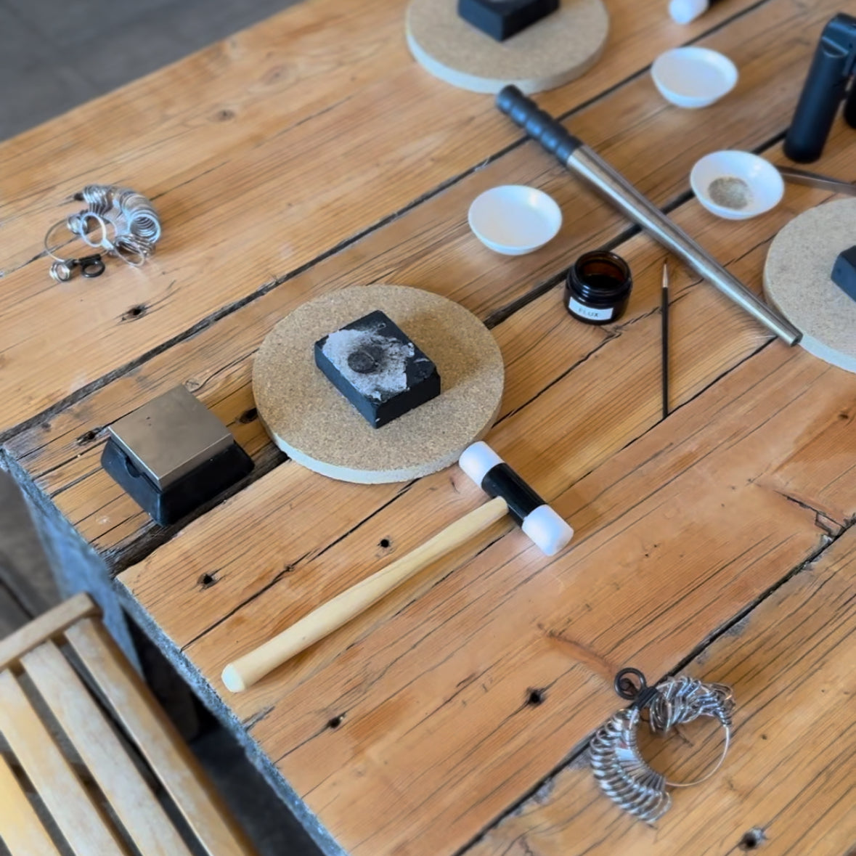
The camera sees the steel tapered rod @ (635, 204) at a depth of 47.1 in.
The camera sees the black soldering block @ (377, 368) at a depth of 41.8 in.
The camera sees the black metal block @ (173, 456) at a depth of 40.4 in.
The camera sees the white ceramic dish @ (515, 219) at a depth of 47.8 in.
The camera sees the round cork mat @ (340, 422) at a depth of 42.2 in.
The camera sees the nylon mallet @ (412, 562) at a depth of 39.8 in.
